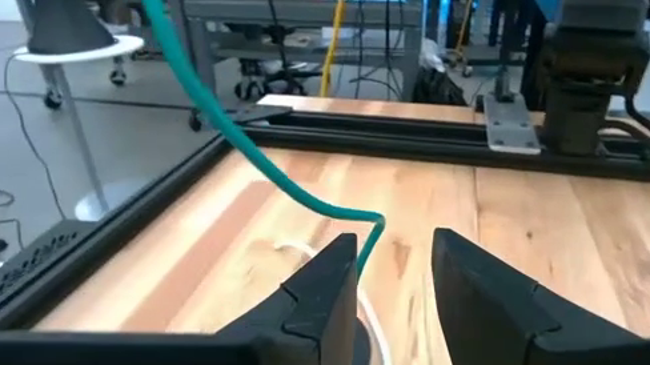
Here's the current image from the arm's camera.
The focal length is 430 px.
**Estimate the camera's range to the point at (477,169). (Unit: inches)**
16.9 in

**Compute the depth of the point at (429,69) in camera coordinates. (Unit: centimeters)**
194.1 cm

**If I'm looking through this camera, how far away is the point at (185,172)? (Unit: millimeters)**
421 mm

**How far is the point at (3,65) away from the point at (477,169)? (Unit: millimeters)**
4318 mm

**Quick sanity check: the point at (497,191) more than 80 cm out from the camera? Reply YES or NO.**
NO

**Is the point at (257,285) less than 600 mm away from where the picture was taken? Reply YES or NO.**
YES

